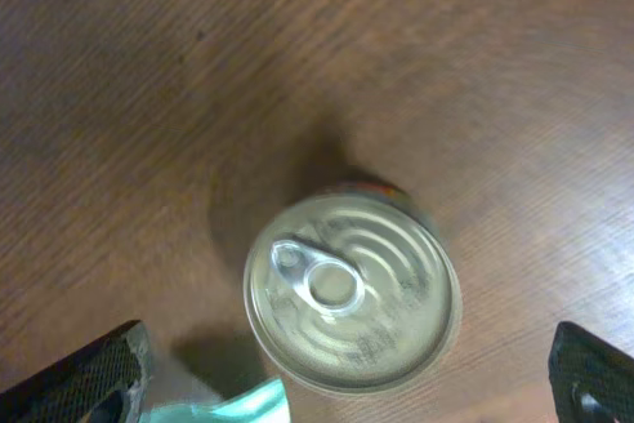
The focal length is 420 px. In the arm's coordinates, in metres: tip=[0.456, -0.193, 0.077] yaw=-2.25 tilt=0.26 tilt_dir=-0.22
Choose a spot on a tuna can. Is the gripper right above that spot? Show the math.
Tuna can: at (355, 306)
Spot straight below the gripper: (370, 263)
Error right in the picture ≈ -0.005 m
Error up in the picture ≈ -0.016 m
Picture right, in the arm's axes = (cos(yaw), sin(yaw)) = (cos(-2.25), sin(-2.25)) = (-0.628, -0.778)
Picture up, in the arm's axes = (-sin(yaw), cos(yaw)) = (0.778, -0.628)
Move = error right * picture right + error up * picture up = -0.005 * (-0.628, -0.778) + (-0.016) * (0.778, -0.628) = (-0.009, 0.014) m
Goal = tip + move = (0.456, -0.193) + (-0.009, 0.014) = (0.447, -0.179) m
Length of the move = sqrt((-0.009)^2 + 0.014^2) = 0.017 m
Lined up (within 0.02 m)? 0.017 < 0.02, so yes
